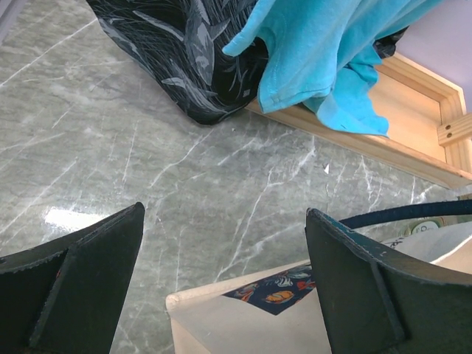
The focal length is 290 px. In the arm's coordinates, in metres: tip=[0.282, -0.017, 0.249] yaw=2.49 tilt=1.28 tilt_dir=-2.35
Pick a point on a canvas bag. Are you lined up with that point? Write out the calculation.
Canvas bag: at (222, 332)
Spot straight below the gripper: (157, 257)
Gap right in the picture ~ 0.038 m
Gap up in the picture ~ -0.070 m
Picture right, in the arm's axes = (cos(yaw), sin(yaw)) = (cos(2.49), sin(2.49)) = (-0.795, 0.606)
Picture up, in the arm's axes = (-sin(yaw), cos(yaw)) = (-0.606, -0.795)
Move = gap right * picture right + gap up * picture up = 0.038 * (-0.795, 0.606) + (-0.070) * (-0.606, -0.795) = (0.012, 0.079) m
Target = tip + move = (0.282, -0.017) + (0.012, 0.079) = (0.294, 0.062) m
Length of the move = sqrt(0.012**2 + 0.079**2) = 0.080 m
Lined up (within 0.02 m)? 0.080 >= 0.02, so no
